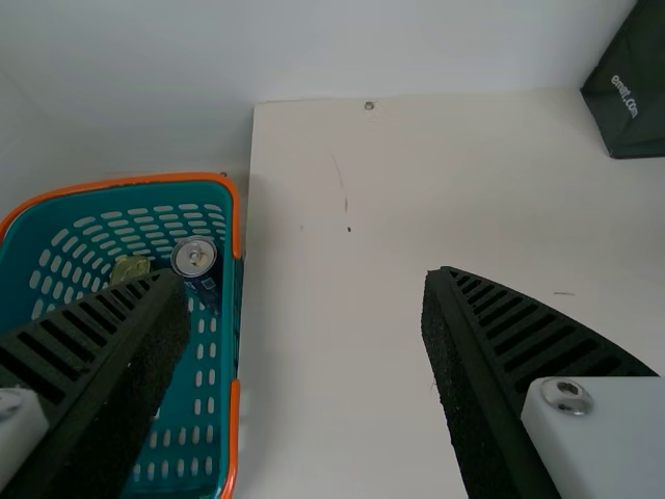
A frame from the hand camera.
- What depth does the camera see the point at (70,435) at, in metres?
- 0.065 m.
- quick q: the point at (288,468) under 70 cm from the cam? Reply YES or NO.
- YES.
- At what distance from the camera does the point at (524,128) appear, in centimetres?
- 55.9 cm.
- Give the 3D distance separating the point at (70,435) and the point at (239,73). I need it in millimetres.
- 559 mm.
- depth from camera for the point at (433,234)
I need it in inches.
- 19.3 in.
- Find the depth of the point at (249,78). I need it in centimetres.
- 56.0 cm.
